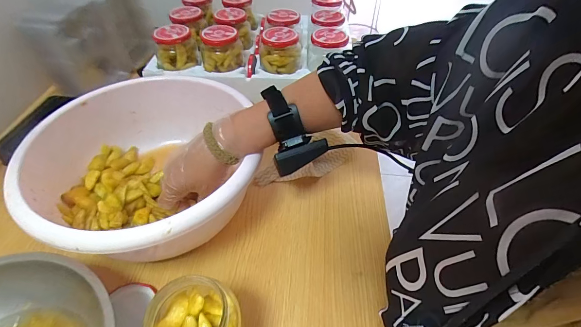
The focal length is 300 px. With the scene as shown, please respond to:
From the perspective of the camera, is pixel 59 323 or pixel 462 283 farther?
pixel 59 323

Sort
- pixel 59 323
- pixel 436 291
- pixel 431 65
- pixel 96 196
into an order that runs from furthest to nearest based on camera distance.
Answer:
pixel 96 196
pixel 59 323
pixel 431 65
pixel 436 291

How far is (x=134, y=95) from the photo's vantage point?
48.2 cm

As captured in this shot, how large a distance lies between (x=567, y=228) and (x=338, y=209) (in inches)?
12.31

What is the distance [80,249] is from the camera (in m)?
0.292

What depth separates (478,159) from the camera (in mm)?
230

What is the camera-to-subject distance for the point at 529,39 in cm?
21.8

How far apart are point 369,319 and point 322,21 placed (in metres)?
0.548

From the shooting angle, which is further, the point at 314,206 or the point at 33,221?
the point at 314,206

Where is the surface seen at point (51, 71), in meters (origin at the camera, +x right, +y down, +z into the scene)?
(-0.453, -0.175, 0.569)

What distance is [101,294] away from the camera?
0.304 metres

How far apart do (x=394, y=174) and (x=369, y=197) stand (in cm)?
17.9

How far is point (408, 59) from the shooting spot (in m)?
0.298

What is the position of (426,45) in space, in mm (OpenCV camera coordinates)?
(128, -112, 290)

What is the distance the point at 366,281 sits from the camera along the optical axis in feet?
1.282

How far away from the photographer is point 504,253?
18.5 centimetres

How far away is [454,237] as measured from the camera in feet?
0.708

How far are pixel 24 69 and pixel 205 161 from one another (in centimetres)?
56.8

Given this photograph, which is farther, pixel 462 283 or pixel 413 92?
pixel 413 92

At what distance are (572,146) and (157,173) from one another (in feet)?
1.615

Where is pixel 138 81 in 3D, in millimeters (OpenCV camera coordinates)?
(-238, -128, 472)

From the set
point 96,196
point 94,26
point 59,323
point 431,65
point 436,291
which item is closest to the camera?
point 436,291

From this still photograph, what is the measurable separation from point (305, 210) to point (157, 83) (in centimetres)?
30.4
